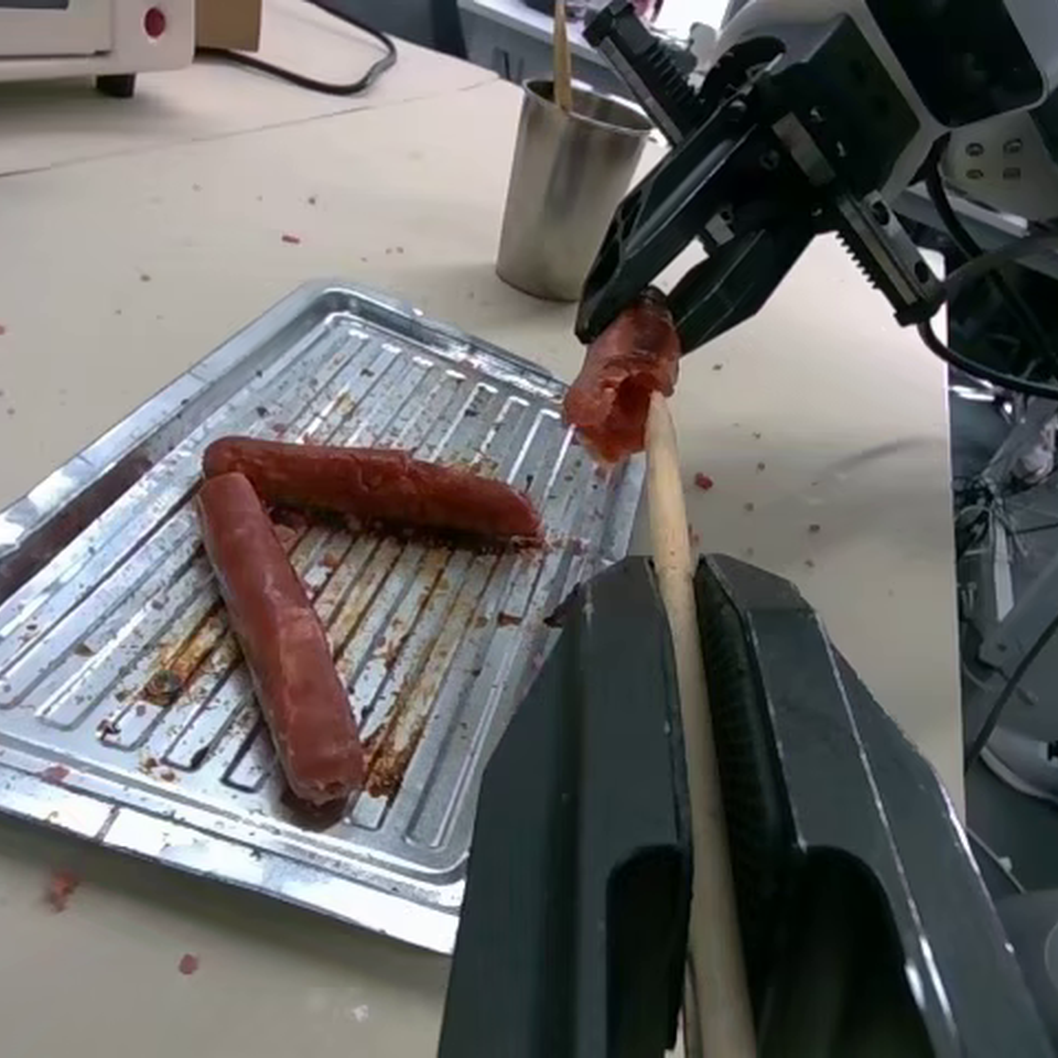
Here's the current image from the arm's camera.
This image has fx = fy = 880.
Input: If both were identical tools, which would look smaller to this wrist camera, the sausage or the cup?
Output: the cup
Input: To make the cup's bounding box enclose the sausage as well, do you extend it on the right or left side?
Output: left
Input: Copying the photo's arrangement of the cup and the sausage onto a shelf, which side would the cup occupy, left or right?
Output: right
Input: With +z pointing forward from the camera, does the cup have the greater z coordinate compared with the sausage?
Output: yes
